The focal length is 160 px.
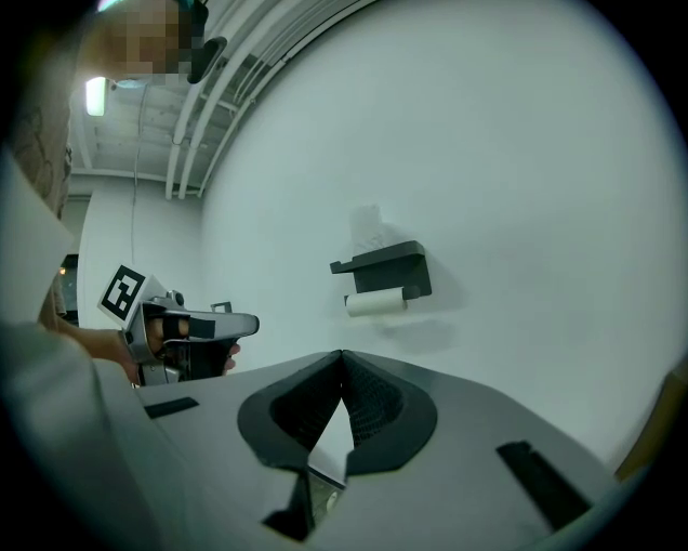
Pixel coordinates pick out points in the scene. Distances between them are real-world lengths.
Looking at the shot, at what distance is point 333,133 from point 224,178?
1180mm

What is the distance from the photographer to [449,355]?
0.28 meters

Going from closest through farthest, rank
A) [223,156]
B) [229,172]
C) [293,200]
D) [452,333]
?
1. [452,333]
2. [293,200]
3. [229,172]
4. [223,156]

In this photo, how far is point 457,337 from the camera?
27.2cm

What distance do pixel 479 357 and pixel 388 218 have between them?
34.4 cm

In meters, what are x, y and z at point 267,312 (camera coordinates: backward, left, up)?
(-0.644, 0.320, -0.155)

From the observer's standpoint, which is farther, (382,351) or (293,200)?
(293,200)

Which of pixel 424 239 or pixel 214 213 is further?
pixel 214 213

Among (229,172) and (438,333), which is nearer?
(438,333)

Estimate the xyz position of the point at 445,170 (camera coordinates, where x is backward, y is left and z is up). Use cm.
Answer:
(-26.5, -20.3, 21.0)

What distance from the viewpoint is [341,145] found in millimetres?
406

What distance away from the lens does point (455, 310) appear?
274 millimetres

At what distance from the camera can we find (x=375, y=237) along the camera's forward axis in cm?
29.4

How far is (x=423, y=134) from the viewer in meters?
0.28

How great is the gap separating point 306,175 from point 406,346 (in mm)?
575

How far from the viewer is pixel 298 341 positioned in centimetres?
53.8

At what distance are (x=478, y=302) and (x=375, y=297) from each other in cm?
19.4

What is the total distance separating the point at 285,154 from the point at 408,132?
1.651 feet

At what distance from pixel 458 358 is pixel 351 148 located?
57.1 centimetres

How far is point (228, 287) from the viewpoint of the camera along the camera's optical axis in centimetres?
92.6

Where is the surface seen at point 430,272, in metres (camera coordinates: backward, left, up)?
(-0.301, -0.169, 0.006)

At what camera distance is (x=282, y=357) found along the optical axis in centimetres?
60.2

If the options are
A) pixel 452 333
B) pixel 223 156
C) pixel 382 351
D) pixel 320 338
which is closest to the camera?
pixel 452 333
